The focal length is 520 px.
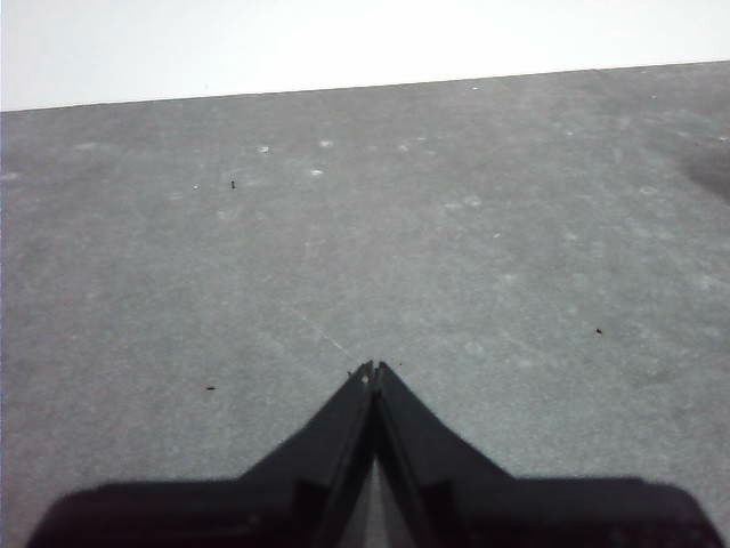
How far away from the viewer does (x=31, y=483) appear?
0.227m

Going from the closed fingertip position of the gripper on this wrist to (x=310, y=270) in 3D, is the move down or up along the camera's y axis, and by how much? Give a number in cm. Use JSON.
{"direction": "up", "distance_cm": 3.0}

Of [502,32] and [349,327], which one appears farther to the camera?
[502,32]

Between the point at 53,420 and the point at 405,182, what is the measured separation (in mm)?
325

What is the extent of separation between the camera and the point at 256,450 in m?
0.239

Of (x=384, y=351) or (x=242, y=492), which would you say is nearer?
(x=242, y=492)

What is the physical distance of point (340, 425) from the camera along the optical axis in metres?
0.095

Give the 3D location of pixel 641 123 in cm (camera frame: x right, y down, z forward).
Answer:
(29.8, -16.9, 58.1)

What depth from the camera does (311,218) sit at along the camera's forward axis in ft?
1.368

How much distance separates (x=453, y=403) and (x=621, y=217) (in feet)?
0.795

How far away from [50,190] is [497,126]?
1.491 ft

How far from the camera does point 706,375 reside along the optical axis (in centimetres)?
27.2

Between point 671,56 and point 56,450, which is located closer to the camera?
point 56,450

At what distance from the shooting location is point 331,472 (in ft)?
0.265

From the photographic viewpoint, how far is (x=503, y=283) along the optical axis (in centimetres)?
34.0

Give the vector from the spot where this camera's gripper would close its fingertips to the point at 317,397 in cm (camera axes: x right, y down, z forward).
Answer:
(-2.9, 3.6, 13.1)

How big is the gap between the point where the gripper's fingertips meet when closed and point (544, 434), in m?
0.145

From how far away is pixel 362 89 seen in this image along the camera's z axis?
70.7 cm

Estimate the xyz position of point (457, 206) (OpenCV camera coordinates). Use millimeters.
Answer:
(70, -58, 431)

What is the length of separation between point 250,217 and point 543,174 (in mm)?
266

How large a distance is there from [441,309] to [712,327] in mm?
156

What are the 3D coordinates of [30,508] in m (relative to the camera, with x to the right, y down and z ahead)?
(-0.144, 0.098, 0.217)

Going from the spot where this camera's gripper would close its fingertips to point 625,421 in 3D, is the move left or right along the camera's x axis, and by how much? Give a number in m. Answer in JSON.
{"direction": "right", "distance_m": 0.120}

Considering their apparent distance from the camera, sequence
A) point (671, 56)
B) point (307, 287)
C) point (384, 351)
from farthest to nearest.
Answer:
1. point (671, 56)
2. point (307, 287)
3. point (384, 351)

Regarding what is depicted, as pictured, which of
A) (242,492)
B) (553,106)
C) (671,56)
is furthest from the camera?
(671,56)

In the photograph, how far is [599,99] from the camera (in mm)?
652

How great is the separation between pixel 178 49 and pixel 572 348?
603 mm
